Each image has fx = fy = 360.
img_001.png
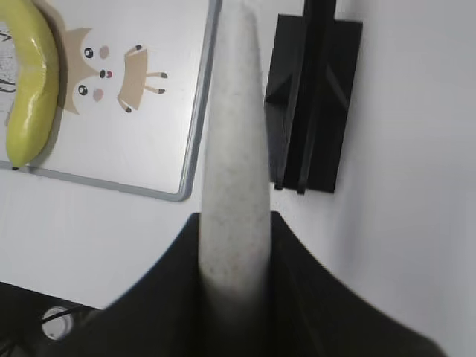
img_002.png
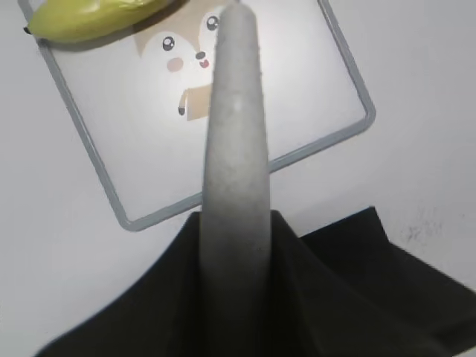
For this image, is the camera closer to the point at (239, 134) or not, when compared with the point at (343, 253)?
yep
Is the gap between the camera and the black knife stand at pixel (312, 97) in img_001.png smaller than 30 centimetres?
yep
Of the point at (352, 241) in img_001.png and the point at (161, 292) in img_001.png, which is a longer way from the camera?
point at (352, 241) in img_001.png
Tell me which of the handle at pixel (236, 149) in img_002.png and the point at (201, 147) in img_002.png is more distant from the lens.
point at (201, 147) in img_002.png
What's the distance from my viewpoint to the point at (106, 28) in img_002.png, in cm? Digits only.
27.0
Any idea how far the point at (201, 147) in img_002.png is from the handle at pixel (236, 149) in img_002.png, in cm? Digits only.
20.1
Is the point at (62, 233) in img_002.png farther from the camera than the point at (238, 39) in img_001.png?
yep
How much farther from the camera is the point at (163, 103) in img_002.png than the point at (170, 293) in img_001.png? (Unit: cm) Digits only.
21.6
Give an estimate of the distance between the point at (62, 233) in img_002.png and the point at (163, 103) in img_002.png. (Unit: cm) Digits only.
13.5
